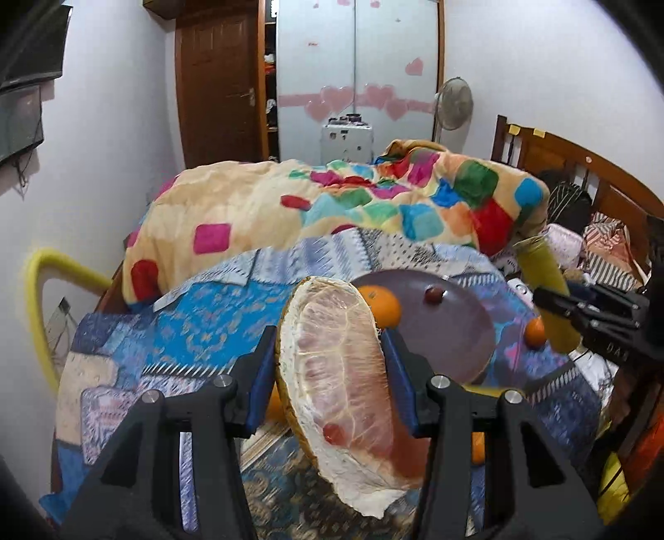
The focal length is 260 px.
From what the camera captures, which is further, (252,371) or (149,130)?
(149,130)

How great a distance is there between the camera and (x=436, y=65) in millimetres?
1567

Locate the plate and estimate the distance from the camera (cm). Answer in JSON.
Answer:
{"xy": [457, 332], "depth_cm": 27.0}

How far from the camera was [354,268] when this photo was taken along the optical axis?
45.8 centimetres

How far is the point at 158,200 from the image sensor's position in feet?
1.971

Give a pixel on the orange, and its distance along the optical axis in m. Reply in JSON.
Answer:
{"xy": [382, 305], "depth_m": 0.251}

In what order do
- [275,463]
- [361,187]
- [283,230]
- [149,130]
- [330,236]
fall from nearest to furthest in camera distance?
[275,463], [330,236], [283,230], [361,187], [149,130]

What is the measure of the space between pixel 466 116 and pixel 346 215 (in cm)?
163.5

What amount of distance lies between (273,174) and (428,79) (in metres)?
1.855

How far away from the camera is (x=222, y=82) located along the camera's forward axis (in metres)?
1.823

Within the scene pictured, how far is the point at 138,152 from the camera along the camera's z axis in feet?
4.544

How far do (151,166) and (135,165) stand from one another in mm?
289

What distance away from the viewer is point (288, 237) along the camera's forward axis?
1.771 feet

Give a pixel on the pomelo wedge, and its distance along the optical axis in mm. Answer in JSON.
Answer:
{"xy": [340, 374], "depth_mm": 99}

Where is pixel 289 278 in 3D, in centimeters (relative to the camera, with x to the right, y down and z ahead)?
(-8.2, 1.9, 47.4)

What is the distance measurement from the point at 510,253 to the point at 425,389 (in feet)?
2.461

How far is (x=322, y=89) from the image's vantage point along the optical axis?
5.356 feet

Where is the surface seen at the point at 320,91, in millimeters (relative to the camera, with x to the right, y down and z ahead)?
(-99, -1370, 1639)

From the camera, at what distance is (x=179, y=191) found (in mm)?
607

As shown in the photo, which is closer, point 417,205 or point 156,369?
point 156,369
